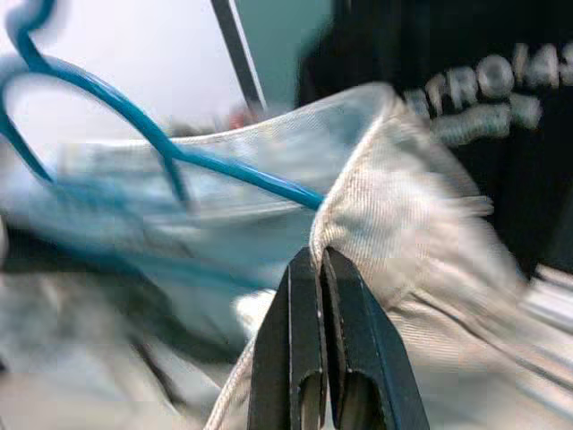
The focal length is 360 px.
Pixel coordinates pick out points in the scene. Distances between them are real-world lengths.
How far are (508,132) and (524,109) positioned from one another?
0.092ft

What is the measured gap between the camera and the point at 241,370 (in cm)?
10.0

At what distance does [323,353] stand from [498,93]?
41.9 centimetres

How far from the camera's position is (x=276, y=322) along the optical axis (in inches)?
2.99

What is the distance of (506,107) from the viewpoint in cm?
40.1

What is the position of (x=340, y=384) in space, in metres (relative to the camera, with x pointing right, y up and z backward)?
(0.010, -0.033, -0.067)

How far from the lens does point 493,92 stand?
1.285ft

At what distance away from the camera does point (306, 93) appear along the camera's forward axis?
406 millimetres

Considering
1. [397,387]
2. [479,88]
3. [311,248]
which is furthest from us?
[479,88]

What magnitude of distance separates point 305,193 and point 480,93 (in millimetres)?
367

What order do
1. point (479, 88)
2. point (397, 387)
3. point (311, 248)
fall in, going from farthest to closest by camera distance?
point (479, 88) > point (311, 248) > point (397, 387)

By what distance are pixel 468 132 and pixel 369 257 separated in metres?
0.377

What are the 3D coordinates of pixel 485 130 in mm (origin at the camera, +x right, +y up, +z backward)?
(229, 89, -420)

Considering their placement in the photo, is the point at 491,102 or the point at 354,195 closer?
the point at 354,195

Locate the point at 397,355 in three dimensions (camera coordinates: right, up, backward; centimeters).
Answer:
(2.1, -2.8, -7.0)

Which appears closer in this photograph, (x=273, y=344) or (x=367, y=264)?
(x=273, y=344)

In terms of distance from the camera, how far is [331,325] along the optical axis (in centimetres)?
7.5

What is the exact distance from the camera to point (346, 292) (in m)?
0.081

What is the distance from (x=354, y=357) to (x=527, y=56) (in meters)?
0.416

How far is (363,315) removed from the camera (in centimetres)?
7.6

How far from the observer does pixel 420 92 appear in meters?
0.396
